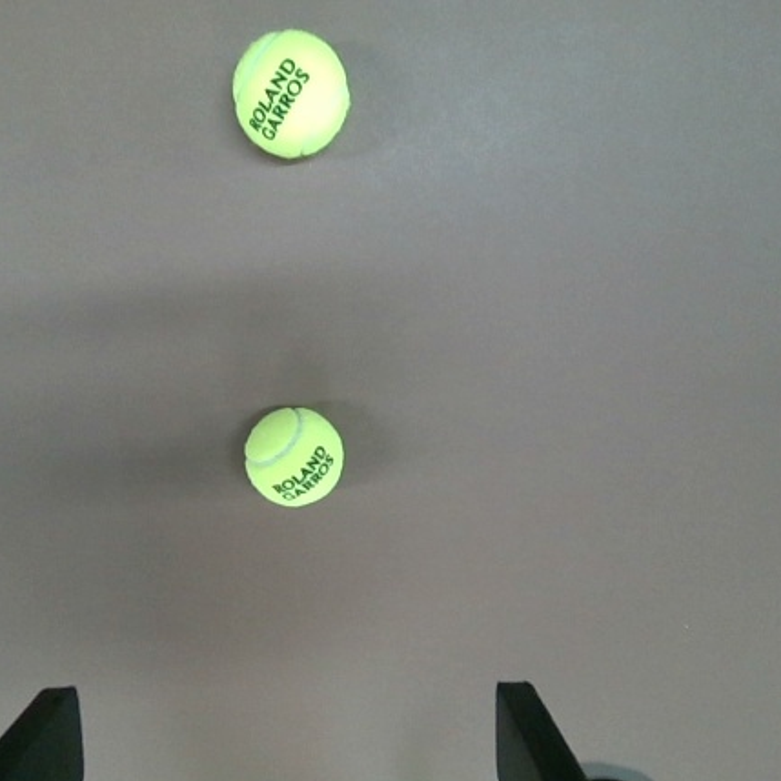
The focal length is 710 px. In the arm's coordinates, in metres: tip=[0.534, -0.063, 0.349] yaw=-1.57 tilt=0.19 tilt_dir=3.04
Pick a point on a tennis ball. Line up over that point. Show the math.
Tennis ball: at (292, 101)
Where the gripper would land: (324, 373)
Gap right in the picture ≈ -0.014 m
Gap up in the picture ≈ 0.167 m
Picture right, in the arm's axes = (cos(yaw), sin(yaw)) = (cos(-1.57), sin(-1.57)) = (0.001, -1.000)
Picture up, in the arm's axes = (-sin(yaw), cos(yaw)) = (1.000, 0.001)
Move = gap right · picture right + gap up · picture up = -0.014 · (0.001, -1.000) + 0.167 · (1.000, 0.001) = (0.167, 0.014) m
New position = tip + move = (0.534, -0.063) + (0.167, 0.014) = (0.701, -0.049) m
Distance to move = √(0.167² + 0.014²) = 0.168 m
Lined up already (within 0.02 m)? 0.168 ≥ 0.02, so no
